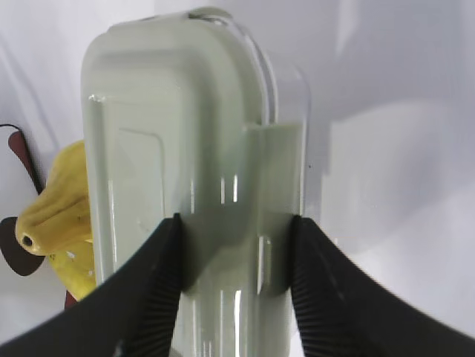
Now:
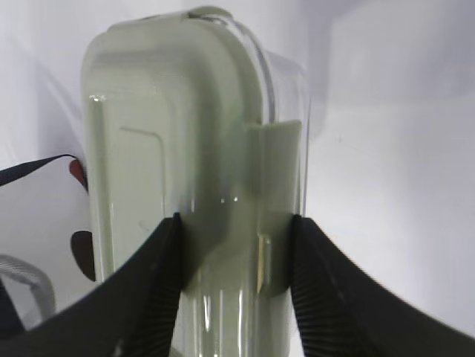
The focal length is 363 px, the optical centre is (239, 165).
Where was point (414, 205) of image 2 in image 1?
[385, 261]
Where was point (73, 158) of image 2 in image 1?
[15, 129]
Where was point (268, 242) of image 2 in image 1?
moved
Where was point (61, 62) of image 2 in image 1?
[3, 13]
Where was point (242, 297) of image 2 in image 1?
moved
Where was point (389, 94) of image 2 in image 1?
[372, 117]
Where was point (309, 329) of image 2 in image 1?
on the gripper
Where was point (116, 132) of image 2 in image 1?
moved
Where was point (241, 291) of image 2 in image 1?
moved
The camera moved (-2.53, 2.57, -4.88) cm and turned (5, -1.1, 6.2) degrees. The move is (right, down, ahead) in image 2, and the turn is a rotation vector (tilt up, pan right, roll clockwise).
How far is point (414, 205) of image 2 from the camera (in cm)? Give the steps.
Same point in image 1: (385, 261)
Lens distortion: small
With the camera's turn undone = (385, 261) rotated by (-5, 1.1, -6.2) degrees = (409, 279)
Parallax in y = 279 - 205 = 74 px
Pixels from centre = 279 - 165 = 114 px
Depth = (focal length · move down - pixels from centre · move ahead) / parallax = (363 · 2.57 - 114 · (-4.88)) / 74 = (932.91 - (-556.32)) / 74 = 1489.23 / 74 = 20.1 cm
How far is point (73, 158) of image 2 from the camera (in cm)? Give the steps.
Same point in image 1: (15, 129)
Lens distortion: small
With the camera's turn undone = (15, 129) rotated by (-5, 1.1, -6.2) degrees = (24, 185)
Parallax in x = 24 - 73 = -49 px
Pixels from centre = 24 - 239 = -215 px
Depth = (focal length · move right - pixels from centre · move ahead) / parallax = (363 · (-2.53) - (-215) · (-4.88)) / (-49) = (-918.39 - 1049.2) / (-49) = -1967.59 / (-49) = 40.2 cm
